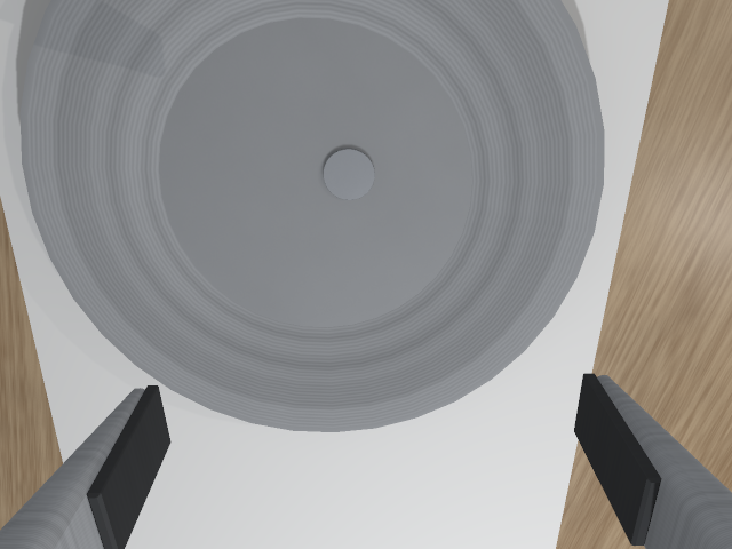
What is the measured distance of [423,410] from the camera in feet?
0.971

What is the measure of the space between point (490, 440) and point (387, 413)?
7.1cm

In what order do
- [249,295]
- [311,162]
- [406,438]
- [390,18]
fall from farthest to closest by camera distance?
[406,438] > [249,295] > [311,162] > [390,18]

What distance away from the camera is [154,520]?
1.181ft

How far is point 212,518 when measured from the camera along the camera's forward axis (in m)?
0.358

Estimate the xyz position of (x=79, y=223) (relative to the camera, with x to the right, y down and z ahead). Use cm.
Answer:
(-13.5, -2.4, 26.6)

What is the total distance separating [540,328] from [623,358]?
64mm

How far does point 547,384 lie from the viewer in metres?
0.312

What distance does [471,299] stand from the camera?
282 mm

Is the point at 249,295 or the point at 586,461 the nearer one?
the point at 249,295

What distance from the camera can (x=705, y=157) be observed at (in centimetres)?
26.3

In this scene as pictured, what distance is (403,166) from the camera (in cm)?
26.4

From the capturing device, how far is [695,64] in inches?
9.74

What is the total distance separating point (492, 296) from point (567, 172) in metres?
0.069

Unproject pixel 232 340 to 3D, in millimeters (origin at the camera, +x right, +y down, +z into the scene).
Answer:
(-70, 34, 296)

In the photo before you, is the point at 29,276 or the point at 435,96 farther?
the point at 29,276

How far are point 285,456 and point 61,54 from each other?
0.238 metres
